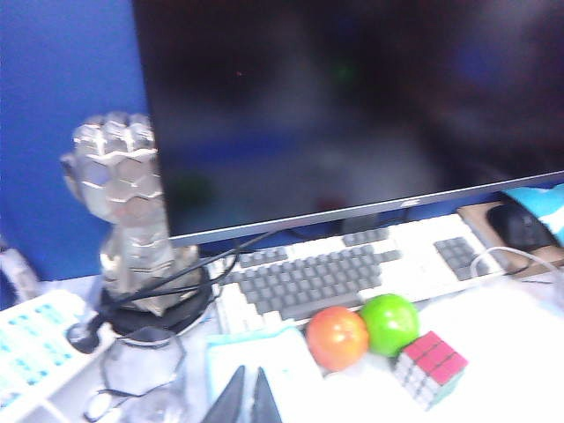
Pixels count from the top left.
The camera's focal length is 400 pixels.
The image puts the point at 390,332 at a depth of 49 cm.
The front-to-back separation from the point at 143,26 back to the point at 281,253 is 31 cm.
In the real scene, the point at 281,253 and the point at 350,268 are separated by 11 cm, point to point.
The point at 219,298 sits 55 cm from the camera.
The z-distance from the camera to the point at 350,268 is 60 cm.
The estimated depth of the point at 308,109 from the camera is 39 cm.
